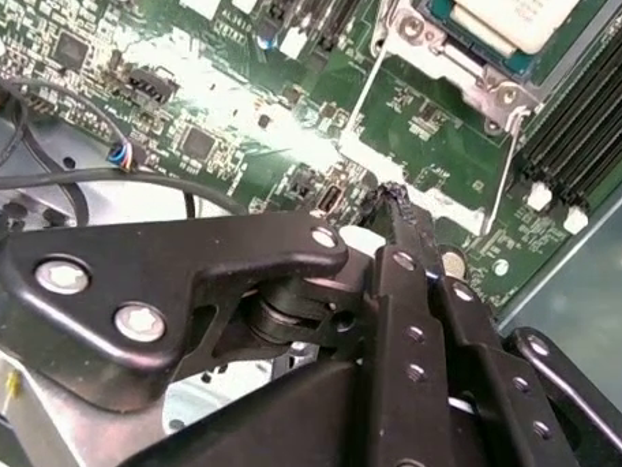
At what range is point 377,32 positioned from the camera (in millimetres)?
208

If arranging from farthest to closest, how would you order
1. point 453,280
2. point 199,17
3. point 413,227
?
point 199,17
point 413,227
point 453,280

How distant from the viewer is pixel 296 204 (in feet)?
0.809

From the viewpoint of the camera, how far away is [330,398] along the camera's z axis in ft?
0.266

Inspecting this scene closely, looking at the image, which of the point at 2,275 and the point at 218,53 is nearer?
the point at 2,275

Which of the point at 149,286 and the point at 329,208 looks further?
the point at 329,208

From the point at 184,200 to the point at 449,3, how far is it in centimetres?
14.1

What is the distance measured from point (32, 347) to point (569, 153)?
0.211m

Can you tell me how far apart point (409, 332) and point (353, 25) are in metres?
0.149

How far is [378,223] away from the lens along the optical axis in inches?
6.34

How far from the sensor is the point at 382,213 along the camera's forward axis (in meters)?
0.162

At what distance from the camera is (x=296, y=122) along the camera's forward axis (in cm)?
22.9

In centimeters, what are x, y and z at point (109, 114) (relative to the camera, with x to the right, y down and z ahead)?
(-8.3, -4.9, 23.5)

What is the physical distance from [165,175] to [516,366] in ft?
0.587

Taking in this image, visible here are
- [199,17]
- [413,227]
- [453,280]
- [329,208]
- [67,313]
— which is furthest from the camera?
[329,208]

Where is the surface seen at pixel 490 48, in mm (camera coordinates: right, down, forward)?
(68, -70, 204)

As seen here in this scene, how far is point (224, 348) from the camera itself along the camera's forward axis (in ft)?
0.356

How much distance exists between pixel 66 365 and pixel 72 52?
0.618 ft

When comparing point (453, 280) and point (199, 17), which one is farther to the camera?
point (199, 17)

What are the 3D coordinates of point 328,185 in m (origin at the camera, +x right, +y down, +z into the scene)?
(0.008, -0.021, 0.240)

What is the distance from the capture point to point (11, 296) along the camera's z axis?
2.71 inches

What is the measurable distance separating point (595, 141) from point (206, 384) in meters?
0.180

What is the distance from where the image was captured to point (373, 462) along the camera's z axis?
2.48 inches
